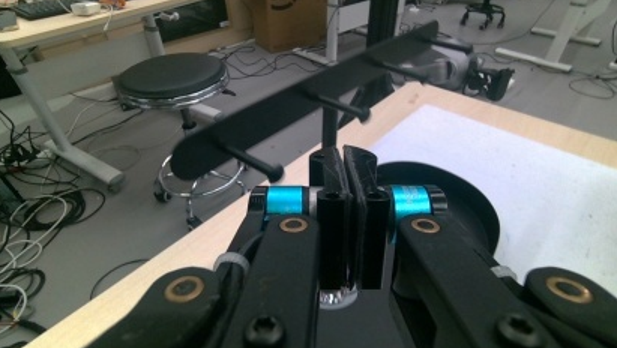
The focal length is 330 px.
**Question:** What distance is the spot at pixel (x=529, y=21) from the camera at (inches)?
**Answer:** ~113in

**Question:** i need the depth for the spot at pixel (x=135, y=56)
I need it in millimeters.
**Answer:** ~1556mm

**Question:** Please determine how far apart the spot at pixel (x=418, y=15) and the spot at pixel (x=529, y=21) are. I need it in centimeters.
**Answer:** ~97cm

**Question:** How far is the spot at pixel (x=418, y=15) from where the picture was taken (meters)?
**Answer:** ~3.05m

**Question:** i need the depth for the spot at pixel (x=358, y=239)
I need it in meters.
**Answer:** ~0.09m

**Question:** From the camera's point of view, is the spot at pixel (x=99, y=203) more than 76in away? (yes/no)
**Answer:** no

